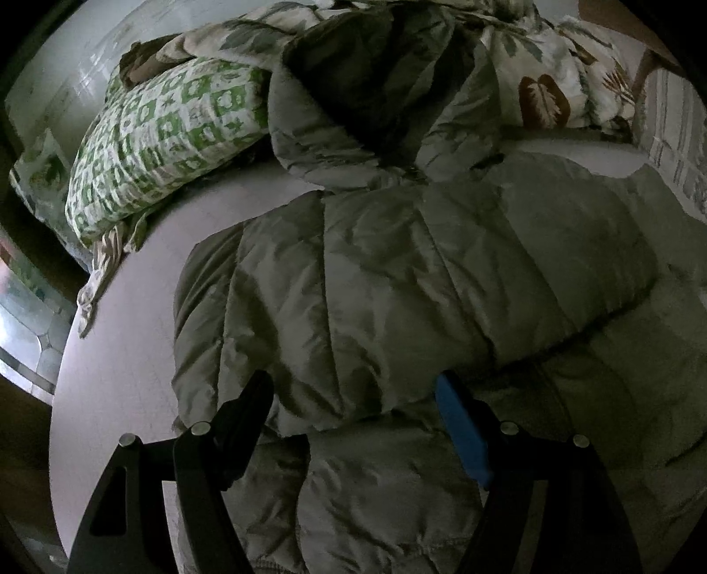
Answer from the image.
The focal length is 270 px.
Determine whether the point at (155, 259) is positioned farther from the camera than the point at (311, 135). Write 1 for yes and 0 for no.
1
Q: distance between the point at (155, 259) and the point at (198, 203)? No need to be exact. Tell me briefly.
roughly 117 mm
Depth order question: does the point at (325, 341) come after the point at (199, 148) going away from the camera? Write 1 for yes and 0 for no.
0
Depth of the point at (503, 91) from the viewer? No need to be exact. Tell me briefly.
Its depth is about 289 mm.
